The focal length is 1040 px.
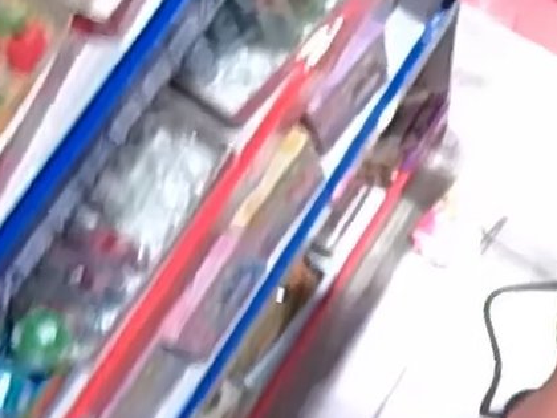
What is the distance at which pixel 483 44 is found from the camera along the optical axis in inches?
52.41

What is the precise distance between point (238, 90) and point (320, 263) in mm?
526

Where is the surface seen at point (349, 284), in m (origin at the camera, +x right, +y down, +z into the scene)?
(0.087, 0.092, 1.275)

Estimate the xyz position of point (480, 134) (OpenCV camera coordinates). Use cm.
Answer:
(25.4, -9.3, 129.5)

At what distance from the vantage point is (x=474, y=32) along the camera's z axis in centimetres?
133.6

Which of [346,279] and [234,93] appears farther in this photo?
[346,279]

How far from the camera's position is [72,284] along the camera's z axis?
0.617 m

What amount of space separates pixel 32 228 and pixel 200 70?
0.236m

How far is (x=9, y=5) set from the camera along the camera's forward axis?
1.455 feet

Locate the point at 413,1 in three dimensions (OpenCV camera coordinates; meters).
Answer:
(0.122, -0.189, 0.938)

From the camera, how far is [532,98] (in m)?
1.306

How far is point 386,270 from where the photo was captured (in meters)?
1.301

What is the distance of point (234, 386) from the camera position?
45.91 inches

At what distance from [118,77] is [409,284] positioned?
0.865m

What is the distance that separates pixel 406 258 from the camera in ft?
4.276

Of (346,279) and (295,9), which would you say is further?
(346,279)

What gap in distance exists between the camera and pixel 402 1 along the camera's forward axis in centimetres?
93.4

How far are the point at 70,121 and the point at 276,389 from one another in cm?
79.7

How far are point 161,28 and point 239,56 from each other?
20.6 centimetres

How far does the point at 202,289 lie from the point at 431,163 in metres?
0.601
